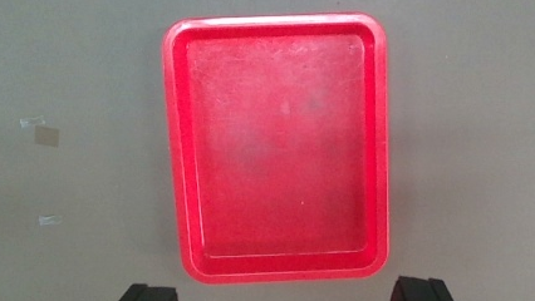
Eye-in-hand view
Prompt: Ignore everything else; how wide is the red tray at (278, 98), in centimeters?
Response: That'd be about 26.4cm.

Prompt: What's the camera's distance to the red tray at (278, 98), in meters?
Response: It's about 0.610m away.

